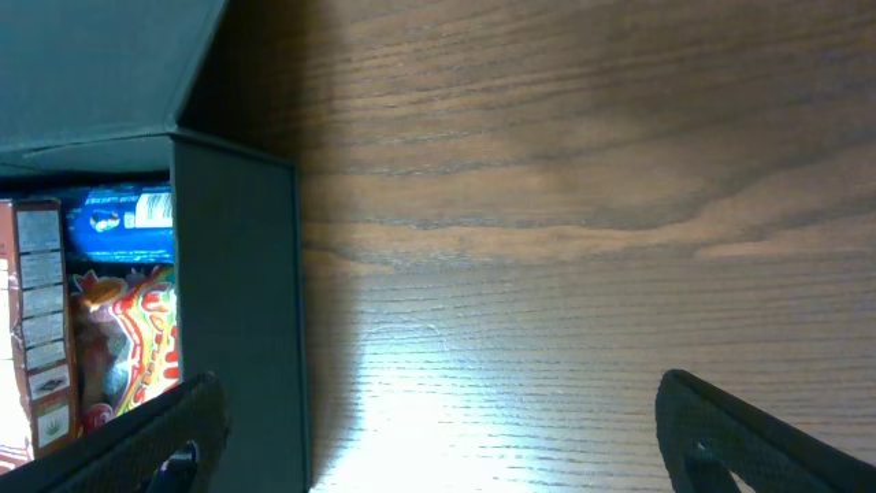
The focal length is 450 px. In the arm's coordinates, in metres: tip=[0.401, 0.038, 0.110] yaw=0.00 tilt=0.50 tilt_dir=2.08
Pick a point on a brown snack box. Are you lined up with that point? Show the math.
Brown snack box: at (37, 364)
Going straight down, the gripper lands at: (501, 318)
Error right in the image ≈ -0.216 m
Error up in the image ≈ -0.024 m
Image right, in the arm's axes = (cos(yaw), sin(yaw)) = (cos(0.00), sin(0.00)) = (1.000, 0.000)
Image up, in the arm's axes = (-sin(yaw), cos(yaw)) = (0.000, 1.000)
Move = error right × image right + error up × image up = -0.216 × (1.000, 0.000) + (-0.024) × (0.000, 1.000) = (-0.216, -0.024) m
New position = tip + move = (0.401, 0.038) + (-0.216, -0.024) = (0.185, 0.014) m
Distance to move = √((-0.216)² + (-0.024)²) = 0.217 m
Lined up (within 0.02 m)? 0.217 ≥ 0.02, so no
